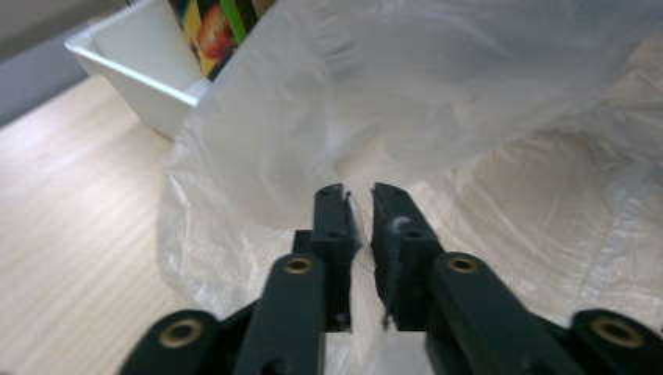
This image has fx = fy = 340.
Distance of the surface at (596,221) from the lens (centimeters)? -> 20.6 centimeters
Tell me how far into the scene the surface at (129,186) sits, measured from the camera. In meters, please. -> 0.267 meters
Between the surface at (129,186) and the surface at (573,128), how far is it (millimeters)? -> 340 millimeters
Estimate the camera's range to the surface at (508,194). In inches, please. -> 8.8 inches
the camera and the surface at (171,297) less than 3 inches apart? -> nope
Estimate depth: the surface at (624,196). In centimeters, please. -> 21.3 centimeters
